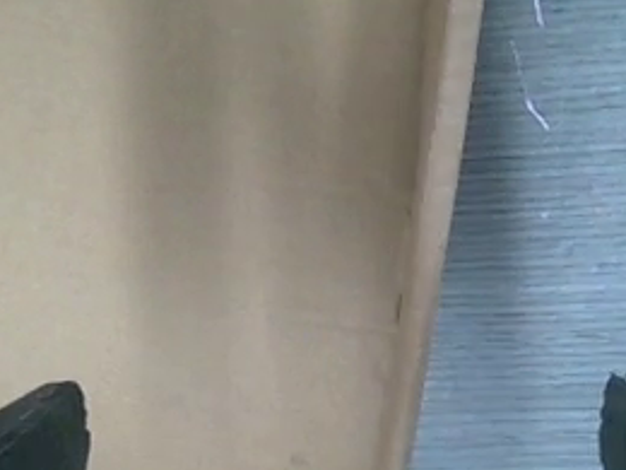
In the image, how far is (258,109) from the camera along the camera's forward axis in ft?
0.692

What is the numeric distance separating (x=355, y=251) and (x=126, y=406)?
70 millimetres

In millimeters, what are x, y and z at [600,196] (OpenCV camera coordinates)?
(63, -8, 205)

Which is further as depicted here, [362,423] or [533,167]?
[362,423]

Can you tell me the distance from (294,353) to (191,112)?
0.061 metres

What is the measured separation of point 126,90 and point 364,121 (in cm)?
5.4

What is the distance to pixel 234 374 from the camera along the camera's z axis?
228mm

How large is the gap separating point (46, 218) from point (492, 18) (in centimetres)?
11.1

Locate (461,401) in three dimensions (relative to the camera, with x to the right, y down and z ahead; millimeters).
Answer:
(35, 39, 222)

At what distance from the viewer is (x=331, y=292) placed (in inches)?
8.64

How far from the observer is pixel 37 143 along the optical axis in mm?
220

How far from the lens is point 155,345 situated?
229 millimetres

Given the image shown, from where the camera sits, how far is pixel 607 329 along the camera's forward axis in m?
0.212

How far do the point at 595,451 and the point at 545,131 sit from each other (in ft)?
0.254

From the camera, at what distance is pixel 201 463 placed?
0.236 m

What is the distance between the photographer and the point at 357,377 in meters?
0.224

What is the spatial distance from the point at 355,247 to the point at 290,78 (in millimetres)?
40

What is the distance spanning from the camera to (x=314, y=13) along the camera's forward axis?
204 mm

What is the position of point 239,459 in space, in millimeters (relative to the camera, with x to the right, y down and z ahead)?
(-18, 56, 234)
